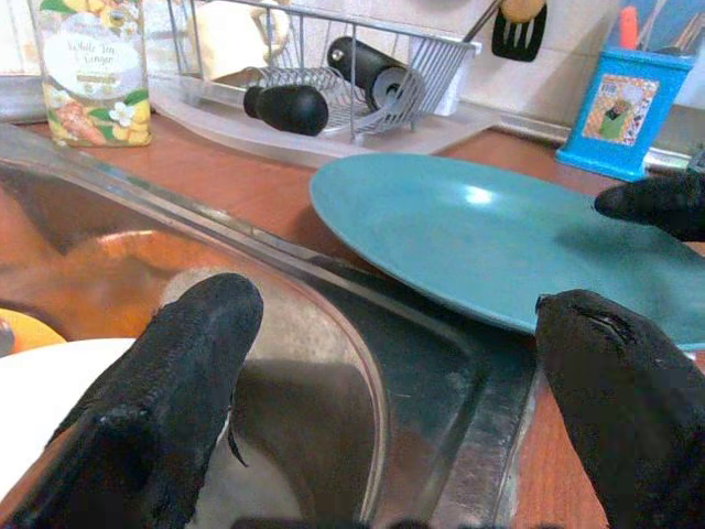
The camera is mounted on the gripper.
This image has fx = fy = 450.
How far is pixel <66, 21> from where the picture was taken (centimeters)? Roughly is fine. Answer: 32
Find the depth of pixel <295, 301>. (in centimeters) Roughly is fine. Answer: 23
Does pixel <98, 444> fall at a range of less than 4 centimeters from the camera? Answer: no
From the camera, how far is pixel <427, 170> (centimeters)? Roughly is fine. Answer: 34
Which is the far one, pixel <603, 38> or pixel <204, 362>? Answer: pixel <603, 38>
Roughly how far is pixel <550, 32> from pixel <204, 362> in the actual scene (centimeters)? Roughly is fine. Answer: 78
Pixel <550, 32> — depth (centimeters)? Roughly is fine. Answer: 68
